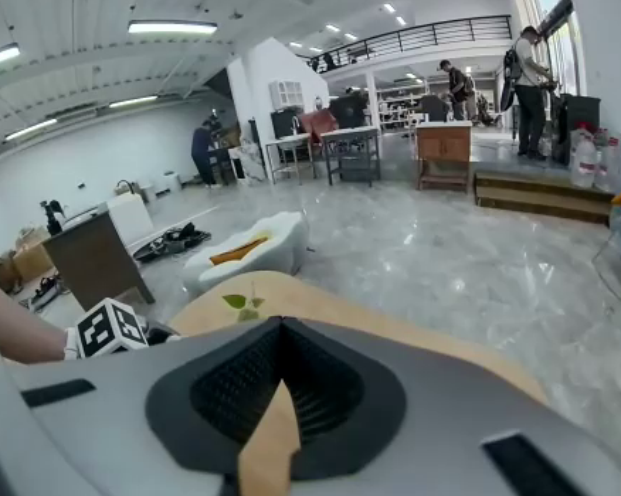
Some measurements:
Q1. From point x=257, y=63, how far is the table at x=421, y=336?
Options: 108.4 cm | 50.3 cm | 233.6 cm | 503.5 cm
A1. 503.5 cm

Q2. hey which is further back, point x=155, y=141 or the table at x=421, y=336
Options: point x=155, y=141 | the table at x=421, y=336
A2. point x=155, y=141

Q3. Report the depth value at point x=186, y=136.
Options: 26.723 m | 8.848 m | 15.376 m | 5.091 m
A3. 5.091 m

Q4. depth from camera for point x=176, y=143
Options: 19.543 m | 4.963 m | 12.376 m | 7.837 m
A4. 4.963 m

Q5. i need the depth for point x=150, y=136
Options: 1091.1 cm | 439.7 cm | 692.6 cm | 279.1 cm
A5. 439.7 cm

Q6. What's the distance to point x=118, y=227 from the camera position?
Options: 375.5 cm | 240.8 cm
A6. 240.8 cm

